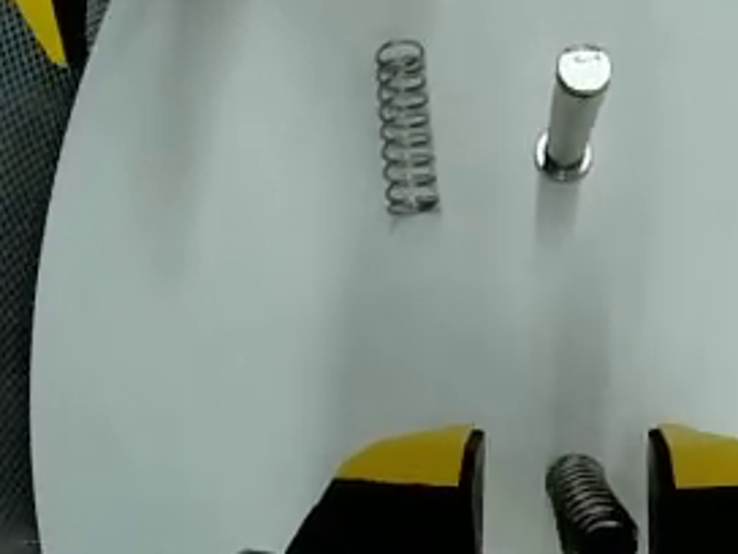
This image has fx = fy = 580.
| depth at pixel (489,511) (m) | 0.152 |
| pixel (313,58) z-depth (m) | 0.184 |
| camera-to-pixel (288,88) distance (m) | 0.184 |
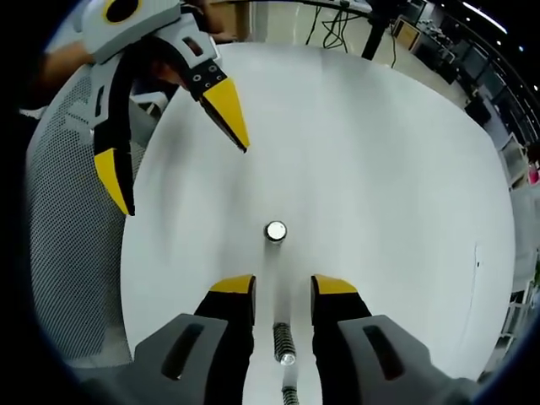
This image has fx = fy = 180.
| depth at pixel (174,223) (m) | 0.166 |
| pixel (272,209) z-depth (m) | 0.174 |
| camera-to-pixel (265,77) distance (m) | 0.242 |
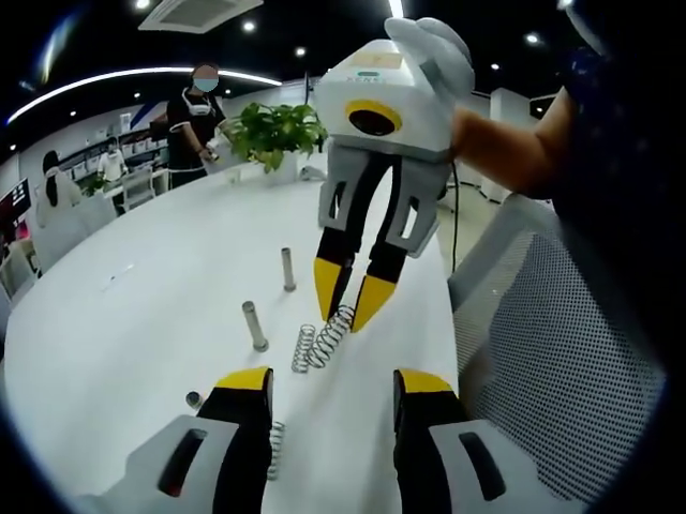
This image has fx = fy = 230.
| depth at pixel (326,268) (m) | 0.154 |
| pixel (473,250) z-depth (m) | 0.284 |
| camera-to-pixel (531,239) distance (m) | 0.189 |
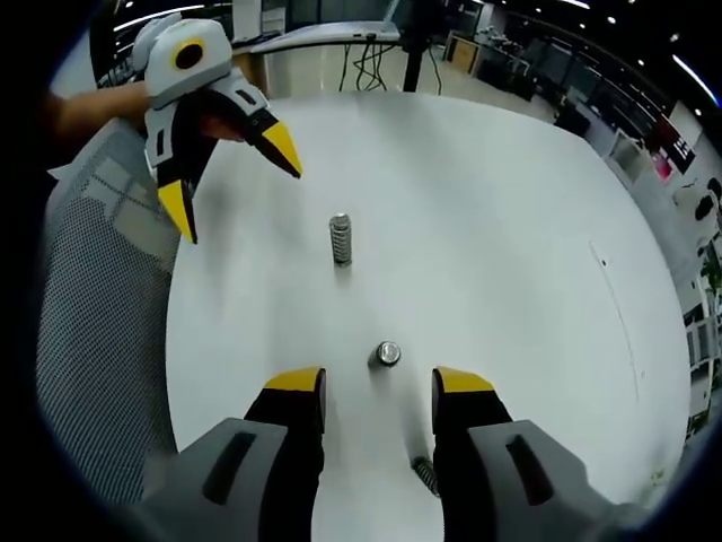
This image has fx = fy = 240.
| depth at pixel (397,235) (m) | 0.234 |
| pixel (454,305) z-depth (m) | 0.201 |
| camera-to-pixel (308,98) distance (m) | 0.395 |
